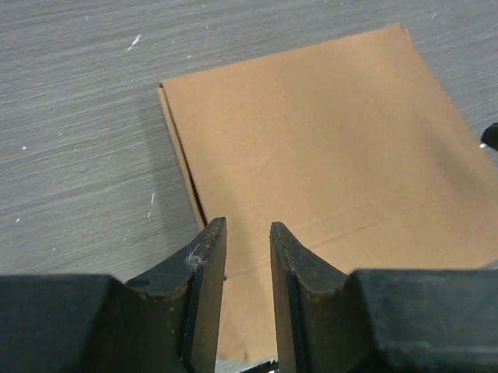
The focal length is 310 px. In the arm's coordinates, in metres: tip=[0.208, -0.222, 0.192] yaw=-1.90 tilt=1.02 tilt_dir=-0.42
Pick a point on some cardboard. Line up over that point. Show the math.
Cardboard: pixel (336, 140)
Going straight down, the gripper lands at: (220, 224)
Gap right in the picture: about 0.095 m
Gap up in the picture: about 0.076 m
Picture right, in the arm's axes = (cos(yaw), sin(yaw)) = (cos(-1.90), sin(-1.90)) = (-0.323, -0.946)
Picture up, in the arm's axes = (-sin(yaw), cos(yaw)) = (0.946, -0.323)
Move = gap right * picture right + gap up * picture up = 0.095 * (-0.323, -0.946) + 0.076 * (0.946, -0.323) = (0.041, -0.114) m
Goal = tip + move = (0.208, -0.222) + (0.041, -0.114) = (0.249, -0.336) m
Length of the move = sqrt(0.041^2 + (-0.114)^2) = 0.121 m
Lined up to begin with (within 0.02 m)? 0.121 >= 0.02, so no
